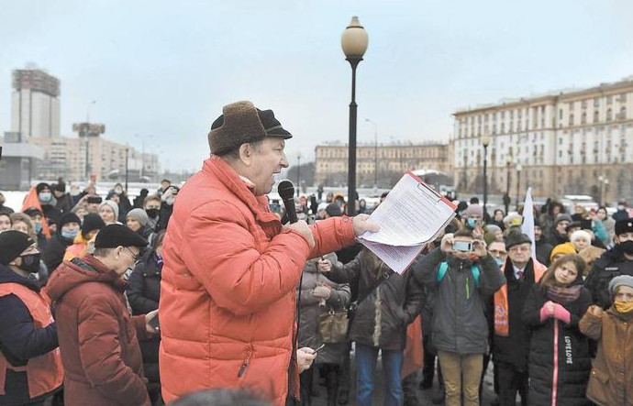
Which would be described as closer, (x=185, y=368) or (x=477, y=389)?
(x=185, y=368)

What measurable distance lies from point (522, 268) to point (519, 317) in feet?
1.74

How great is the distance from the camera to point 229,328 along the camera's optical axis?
7.06 feet

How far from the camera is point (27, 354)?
3520mm

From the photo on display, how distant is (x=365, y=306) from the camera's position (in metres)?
5.76

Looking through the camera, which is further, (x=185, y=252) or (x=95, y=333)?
(x=95, y=333)

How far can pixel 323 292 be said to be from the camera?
572 centimetres

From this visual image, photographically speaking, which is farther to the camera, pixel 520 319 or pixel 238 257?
pixel 520 319

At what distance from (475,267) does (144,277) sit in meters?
3.22

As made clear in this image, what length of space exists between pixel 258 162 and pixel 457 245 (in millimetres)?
3495

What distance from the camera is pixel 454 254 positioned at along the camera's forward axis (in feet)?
18.2

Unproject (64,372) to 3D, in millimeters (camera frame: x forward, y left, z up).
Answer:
(3393, 1533, -1033)

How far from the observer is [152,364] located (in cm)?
479

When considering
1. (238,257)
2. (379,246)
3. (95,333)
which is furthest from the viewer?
(95,333)

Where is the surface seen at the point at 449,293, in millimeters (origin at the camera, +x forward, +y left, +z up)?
(5617, -1336, -915)

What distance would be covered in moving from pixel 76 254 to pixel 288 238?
4.68m

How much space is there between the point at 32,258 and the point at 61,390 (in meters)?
1.90

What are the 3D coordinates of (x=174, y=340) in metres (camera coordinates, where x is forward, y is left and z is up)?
(2.22, 0.56, -0.55)

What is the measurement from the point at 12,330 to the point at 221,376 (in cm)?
202

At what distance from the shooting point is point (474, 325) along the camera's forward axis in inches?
217

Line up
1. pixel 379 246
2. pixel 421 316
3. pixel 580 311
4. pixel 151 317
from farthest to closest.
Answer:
pixel 421 316 → pixel 580 311 → pixel 151 317 → pixel 379 246

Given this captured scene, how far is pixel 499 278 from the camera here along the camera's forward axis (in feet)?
17.8

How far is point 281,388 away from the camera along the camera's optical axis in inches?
89.7
